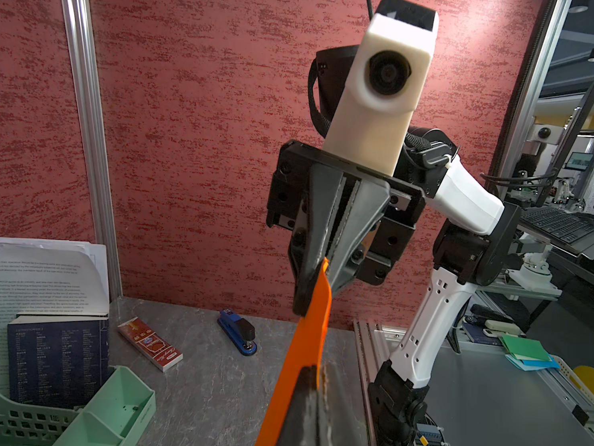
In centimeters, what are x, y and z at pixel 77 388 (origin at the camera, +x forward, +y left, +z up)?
(49.0, 37.3, -26.5)

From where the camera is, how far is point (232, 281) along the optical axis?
2.709 feet

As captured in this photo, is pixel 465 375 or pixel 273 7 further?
pixel 465 375

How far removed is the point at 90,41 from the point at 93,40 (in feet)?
0.043

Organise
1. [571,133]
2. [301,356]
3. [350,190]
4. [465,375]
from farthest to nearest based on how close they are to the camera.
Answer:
1. [465,375]
2. [571,133]
3. [350,190]
4. [301,356]

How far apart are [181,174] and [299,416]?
755 mm

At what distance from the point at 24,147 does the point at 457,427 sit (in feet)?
3.385

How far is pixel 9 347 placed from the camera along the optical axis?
46.1 cm

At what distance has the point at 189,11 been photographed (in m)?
0.627

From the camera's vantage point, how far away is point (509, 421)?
1.840 ft

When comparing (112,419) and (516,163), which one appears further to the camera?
(516,163)

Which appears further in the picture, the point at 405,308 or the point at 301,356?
the point at 405,308

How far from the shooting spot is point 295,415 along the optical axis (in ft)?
0.235

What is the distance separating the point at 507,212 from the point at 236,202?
607mm

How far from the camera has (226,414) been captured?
0.544 m

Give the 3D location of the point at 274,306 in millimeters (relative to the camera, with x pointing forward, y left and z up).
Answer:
(840, 67, -242)

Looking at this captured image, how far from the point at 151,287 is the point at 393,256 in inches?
33.38

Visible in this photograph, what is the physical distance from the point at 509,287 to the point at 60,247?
1.464m

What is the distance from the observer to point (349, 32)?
606mm

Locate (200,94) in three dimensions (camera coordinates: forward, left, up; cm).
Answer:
(67.8, 23.0, 29.1)

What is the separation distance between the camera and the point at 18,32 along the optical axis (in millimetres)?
540

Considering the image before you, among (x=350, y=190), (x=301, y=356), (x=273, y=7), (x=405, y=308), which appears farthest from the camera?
(x=405, y=308)

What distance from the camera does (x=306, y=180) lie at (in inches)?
6.56
